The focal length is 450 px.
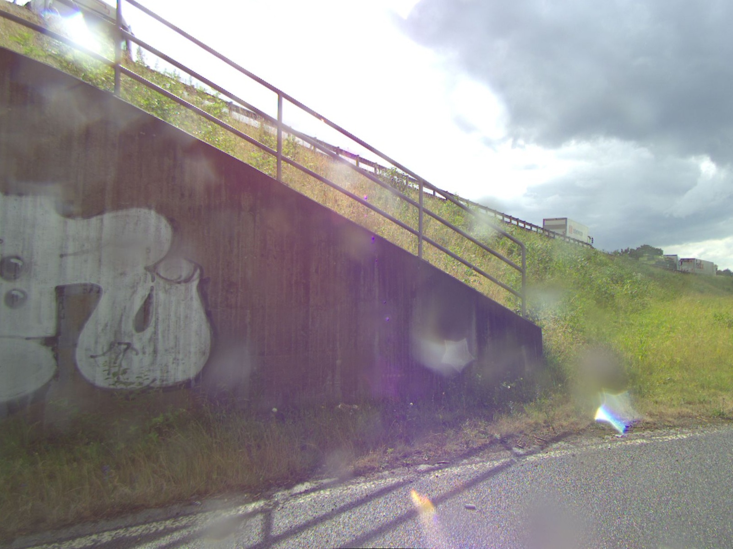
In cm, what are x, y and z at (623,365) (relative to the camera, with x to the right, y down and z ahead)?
(469, 160, 808)

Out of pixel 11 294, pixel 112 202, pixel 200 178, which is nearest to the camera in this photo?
pixel 11 294

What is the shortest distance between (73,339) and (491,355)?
17.4 feet

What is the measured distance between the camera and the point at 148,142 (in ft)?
16.7

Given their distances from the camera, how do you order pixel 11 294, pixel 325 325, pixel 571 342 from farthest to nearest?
1. pixel 571 342
2. pixel 325 325
3. pixel 11 294

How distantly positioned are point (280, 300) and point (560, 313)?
635 cm

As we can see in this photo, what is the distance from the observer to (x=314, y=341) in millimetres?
5746

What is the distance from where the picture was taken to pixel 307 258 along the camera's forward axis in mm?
5850

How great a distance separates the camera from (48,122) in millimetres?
4610

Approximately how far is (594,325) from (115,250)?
354 inches

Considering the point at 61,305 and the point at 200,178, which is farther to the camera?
the point at 200,178

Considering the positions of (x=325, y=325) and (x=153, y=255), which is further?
(x=325, y=325)

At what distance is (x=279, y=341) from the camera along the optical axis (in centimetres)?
560

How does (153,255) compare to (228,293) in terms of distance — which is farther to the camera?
(228,293)

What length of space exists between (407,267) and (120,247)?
356 centimetres

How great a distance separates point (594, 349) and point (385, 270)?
5.08 meters

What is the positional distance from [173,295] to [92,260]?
847 mm

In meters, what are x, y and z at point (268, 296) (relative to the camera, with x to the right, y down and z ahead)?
(-1.20, 0.26, 5.58)

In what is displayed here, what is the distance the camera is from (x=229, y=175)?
17.8 feet

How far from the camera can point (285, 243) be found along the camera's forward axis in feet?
18.6

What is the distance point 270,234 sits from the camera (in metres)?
5.63

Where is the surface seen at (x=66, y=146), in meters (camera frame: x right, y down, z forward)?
(-3.04, -1.25, 4.69)

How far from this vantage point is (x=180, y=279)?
5126 millimetres
